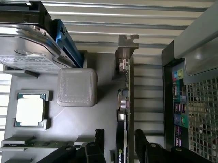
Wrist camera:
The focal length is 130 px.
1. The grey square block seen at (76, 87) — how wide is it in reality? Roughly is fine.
1 inch
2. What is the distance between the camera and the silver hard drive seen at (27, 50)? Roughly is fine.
5 inches
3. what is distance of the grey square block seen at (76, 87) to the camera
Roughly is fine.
4 inches
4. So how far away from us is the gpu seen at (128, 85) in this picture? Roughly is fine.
6 inches
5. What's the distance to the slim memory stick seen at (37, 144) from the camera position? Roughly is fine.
8 inches
